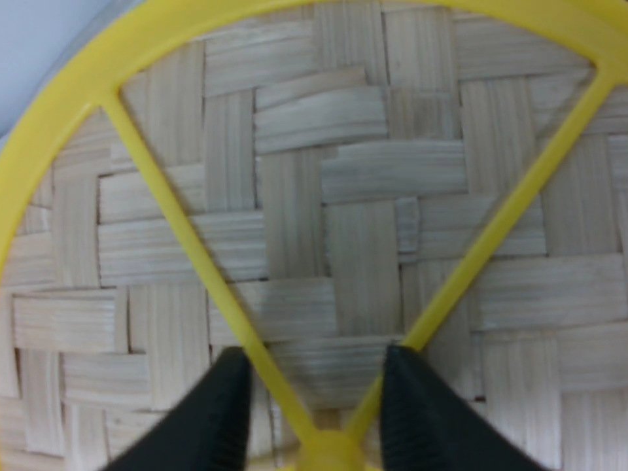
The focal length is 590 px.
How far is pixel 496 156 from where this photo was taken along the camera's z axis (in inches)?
4.41

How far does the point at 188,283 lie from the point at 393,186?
0.044 meters

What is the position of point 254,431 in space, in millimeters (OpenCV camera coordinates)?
(-12, 38, 114)

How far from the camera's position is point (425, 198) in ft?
0.363

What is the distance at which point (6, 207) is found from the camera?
0.430 feet

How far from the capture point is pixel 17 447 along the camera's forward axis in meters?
0.128

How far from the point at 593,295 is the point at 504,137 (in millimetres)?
33

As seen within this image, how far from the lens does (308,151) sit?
0.112 meters

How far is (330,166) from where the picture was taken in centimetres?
11.1

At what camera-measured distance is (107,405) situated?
0.119m

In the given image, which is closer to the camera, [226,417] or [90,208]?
[226,417]

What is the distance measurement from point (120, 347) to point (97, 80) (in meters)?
0.056

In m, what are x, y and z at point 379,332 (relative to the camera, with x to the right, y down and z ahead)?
(0.012, 0.018, 0.109)

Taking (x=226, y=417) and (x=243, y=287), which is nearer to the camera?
(x=226, y=417)

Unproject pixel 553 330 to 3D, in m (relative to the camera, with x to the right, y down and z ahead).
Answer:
(0.044, 0.017, 0.109)

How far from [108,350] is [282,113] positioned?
2.30 inches

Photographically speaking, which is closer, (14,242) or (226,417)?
(226,417)

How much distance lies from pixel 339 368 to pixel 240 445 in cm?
2.3

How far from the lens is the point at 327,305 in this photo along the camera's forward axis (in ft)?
0.360

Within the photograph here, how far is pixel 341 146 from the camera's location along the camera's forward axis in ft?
0.364

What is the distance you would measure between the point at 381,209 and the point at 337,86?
0.025 metres
